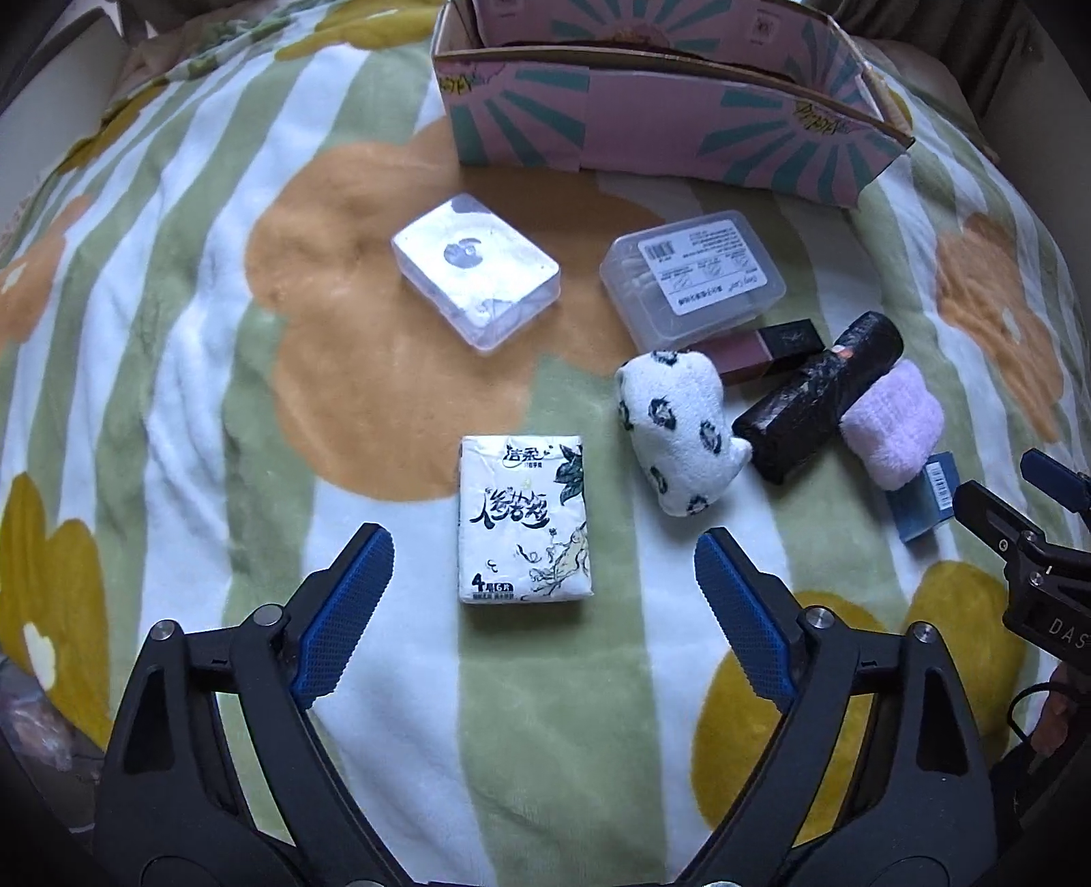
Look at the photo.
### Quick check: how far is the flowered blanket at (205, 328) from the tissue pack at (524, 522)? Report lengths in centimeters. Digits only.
21.8

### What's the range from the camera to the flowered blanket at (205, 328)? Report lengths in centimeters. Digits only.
18.6

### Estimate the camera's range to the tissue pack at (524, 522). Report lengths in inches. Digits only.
5.7

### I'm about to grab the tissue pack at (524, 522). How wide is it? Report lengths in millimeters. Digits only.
45

